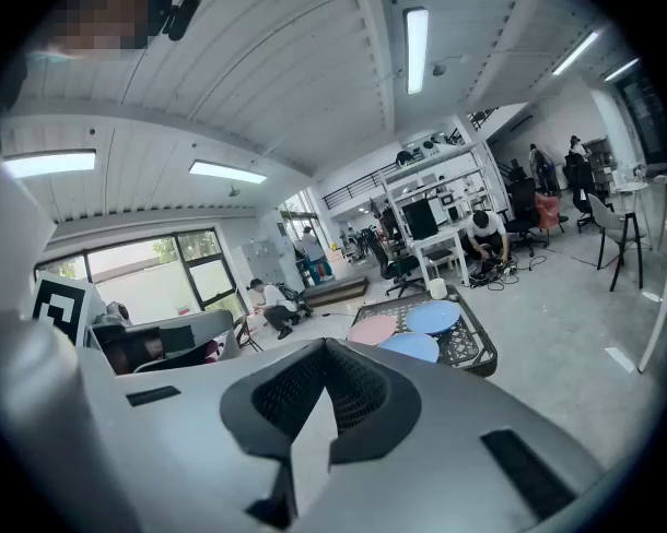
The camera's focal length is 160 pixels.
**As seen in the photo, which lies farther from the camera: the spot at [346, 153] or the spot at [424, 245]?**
The spot at [346, 153]

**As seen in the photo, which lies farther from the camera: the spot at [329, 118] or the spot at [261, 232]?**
The spot at [261, 232]

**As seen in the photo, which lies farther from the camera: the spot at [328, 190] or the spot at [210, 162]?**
The spot at [328, 190]

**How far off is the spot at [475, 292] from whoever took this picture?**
Roughly 1.58m

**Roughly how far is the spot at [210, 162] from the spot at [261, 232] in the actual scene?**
Roughly 2.83m

